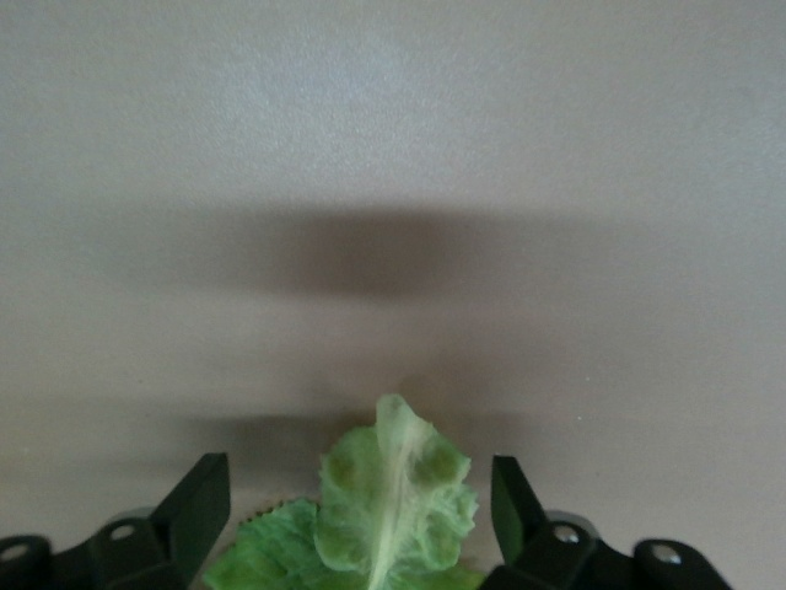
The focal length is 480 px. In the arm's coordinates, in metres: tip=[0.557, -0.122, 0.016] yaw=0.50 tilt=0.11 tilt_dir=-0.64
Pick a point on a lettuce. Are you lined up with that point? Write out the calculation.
Lettuce: at (388, 527)
Where the gripper would land: (364, 460)
Gap right in the image ≈ 0.008 m
Gap up in the image ≈ -0.023 m
Image right, in the arm's axes = (cos(yaw), sin(yaw)) = (cos(0.50), sin(0.50)) = (0.878, 0.479)
Image up, in the arm's axes = (-sin(yaw), cos(yaw)) = (-0.479, 0.878)
Move = gap right * image right + gap up * image up = 0.008 * (0.878, 0.479) + (-0.023) * (-0.479, 0.878) = (0.018, -0.016) m
Target = tip + move = (0.557, -0.122) + (0.018, -0.016) = (0.575, -0.138) m
Length of the move = sqrt(0.018^2 + (-0.016)^2) = 0.024 m
Lined up (within 0.02 m)? 0.024 >= 0.02, so no
